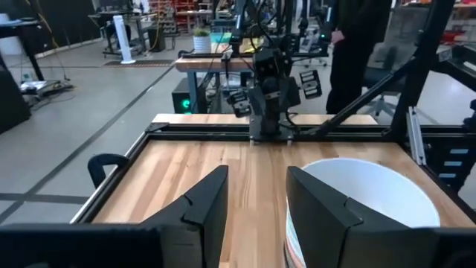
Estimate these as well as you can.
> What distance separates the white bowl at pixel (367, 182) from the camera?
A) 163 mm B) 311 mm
B
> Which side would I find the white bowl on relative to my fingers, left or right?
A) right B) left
A
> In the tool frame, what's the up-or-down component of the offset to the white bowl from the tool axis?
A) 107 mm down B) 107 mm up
A
